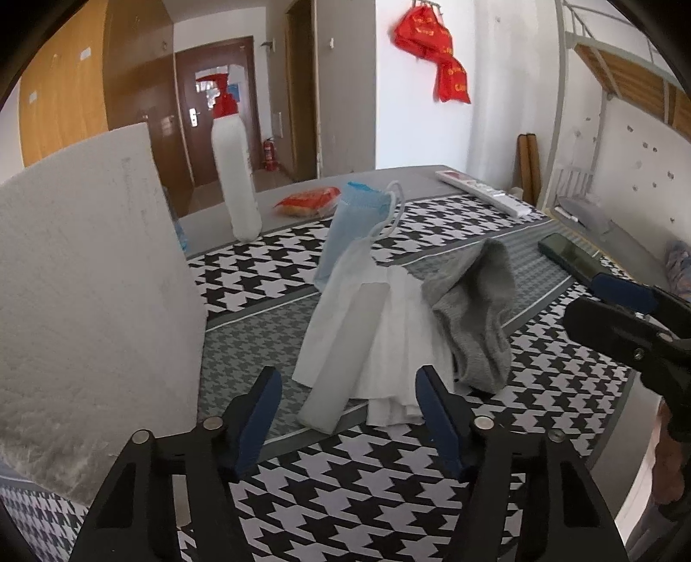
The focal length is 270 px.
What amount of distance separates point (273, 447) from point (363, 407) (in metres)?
0.057

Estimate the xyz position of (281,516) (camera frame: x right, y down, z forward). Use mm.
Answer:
(-33, 109, 99)

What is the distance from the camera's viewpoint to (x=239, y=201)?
25.4 centimetres

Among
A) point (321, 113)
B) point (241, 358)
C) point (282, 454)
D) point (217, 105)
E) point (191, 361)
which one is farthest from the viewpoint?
point (321, 113)

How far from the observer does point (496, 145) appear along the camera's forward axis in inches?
58.39

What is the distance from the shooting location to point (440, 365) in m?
0.154

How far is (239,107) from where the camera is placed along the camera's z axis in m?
2.575

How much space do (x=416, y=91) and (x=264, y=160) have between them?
105.53 inches

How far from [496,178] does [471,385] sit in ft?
7.026

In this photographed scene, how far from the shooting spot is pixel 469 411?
7.9cm

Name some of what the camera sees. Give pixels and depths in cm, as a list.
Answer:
- white face mask [325,333]: 16.8 cm
- houndstooth table [388,496]: 10.7 cm
- grey sock [475,311]: 17.0 cm

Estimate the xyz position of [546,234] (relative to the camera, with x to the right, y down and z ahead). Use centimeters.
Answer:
(29.9, -10.1, 31.0)

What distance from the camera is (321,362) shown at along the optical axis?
15.9 cm

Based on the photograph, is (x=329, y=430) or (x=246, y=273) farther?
(x=246, y=273)

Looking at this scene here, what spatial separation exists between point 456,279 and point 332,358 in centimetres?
9.8

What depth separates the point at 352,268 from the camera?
19.0cm

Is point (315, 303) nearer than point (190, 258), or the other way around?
point (315, 303)

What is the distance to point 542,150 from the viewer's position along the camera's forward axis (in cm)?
156.2
